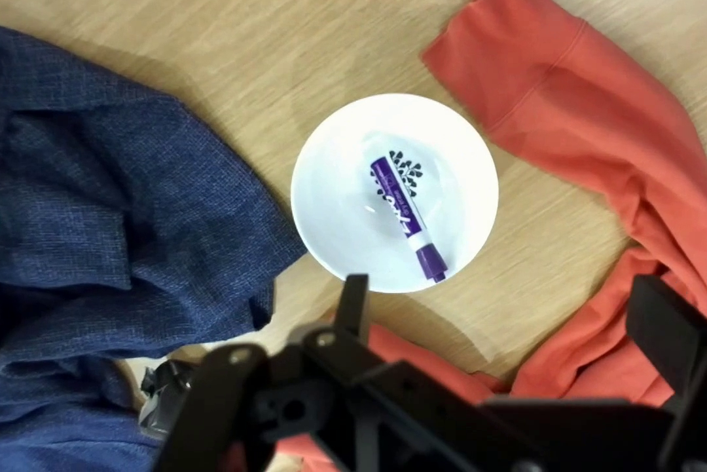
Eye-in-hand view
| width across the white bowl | 15 centimetres |
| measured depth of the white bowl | 38 centimetres |
